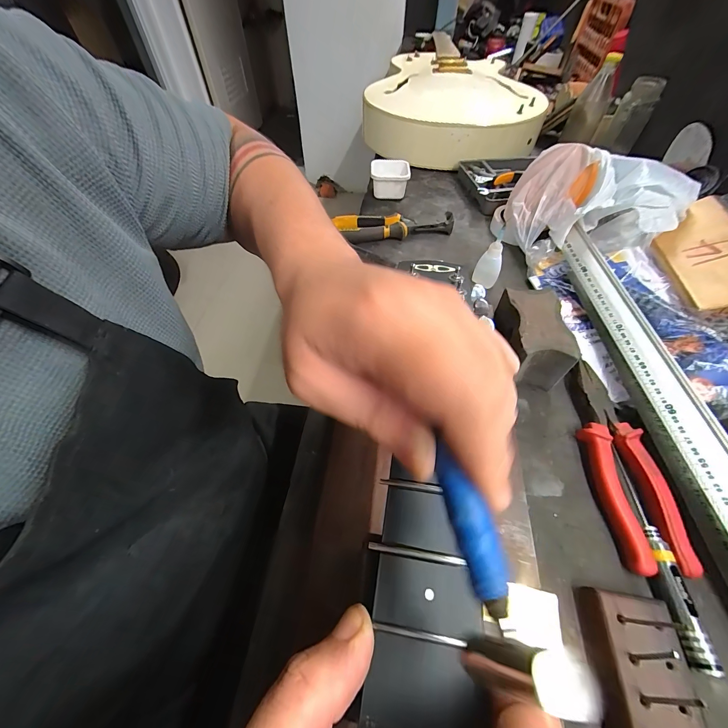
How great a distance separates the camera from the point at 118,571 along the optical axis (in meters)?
0.18

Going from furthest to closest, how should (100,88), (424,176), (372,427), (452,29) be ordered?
(452,29), (424,176), (100,88), (372,427)

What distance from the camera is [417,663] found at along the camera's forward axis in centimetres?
14.8

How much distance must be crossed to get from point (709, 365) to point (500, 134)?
0.56m

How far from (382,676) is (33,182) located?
1.007 feet

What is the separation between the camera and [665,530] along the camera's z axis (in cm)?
25.5

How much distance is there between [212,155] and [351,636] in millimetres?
340

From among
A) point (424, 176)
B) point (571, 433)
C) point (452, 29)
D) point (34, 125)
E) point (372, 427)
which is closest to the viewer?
point (372, 427)

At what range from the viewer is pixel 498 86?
0.74m

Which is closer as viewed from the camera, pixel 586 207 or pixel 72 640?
pixel 72 640

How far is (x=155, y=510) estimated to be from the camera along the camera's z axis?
0.21m

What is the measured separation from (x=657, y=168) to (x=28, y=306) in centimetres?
63.1

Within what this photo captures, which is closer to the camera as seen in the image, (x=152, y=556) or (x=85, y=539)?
(x=85, y=539)

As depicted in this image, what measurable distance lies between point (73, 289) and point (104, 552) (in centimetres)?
15.4

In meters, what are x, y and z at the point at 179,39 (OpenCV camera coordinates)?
(-1.077, -1.899, 1.800)

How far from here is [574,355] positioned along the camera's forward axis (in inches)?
11.81

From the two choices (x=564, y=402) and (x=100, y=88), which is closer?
(x=100, y=88)

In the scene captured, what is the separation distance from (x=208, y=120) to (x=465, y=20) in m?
1.64

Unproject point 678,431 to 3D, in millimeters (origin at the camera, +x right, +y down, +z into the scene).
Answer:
(285, 61, 279)

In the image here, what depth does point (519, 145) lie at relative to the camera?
64.3cm

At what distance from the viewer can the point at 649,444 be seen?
292 mm

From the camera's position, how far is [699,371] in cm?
31.7

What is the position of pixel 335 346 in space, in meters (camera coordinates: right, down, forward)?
(-0.011, -0.007, 0.120)
